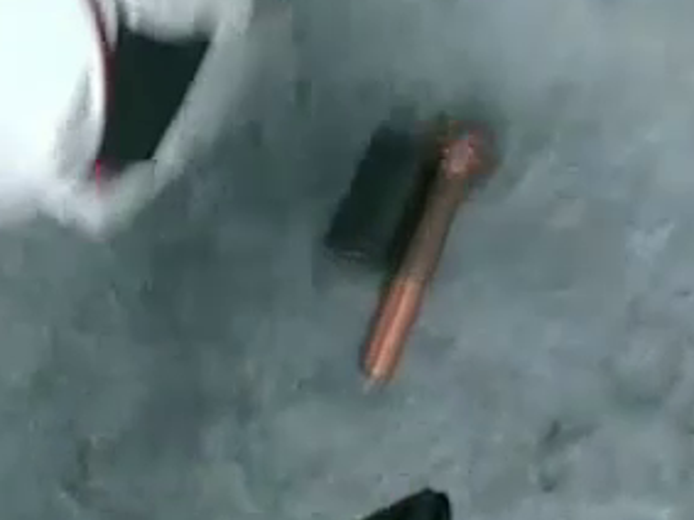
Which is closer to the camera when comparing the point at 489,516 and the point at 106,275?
the point at 489,516

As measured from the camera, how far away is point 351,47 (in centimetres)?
32.2

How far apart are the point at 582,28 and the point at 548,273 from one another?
0.079 meters

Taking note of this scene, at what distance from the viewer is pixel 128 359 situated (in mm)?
289

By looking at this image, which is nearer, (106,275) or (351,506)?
(351,506)

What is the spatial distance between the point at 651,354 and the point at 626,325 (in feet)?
0.034

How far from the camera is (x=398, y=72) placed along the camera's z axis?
31.8 centimetres

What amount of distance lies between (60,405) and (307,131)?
3.78 inches

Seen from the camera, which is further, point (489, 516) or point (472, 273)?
point (472, 273)

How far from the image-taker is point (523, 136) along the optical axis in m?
0.309

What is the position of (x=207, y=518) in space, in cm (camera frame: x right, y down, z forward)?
(-3.3, 6.2, 27.3)

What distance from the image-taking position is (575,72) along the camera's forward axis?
1.037 feet

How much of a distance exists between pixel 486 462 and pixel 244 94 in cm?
12.2

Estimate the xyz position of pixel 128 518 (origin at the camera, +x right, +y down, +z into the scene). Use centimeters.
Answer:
(-5.1, 6.2, 27.4)

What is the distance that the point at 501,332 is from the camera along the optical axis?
11.30 inches

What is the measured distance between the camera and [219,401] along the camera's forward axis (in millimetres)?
284

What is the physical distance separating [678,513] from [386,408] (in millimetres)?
78

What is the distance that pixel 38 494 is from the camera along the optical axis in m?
0.277

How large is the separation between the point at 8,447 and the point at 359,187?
106 millimetres

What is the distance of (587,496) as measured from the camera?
0.269 metres

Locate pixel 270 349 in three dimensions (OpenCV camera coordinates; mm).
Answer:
(-19, 23, 288)
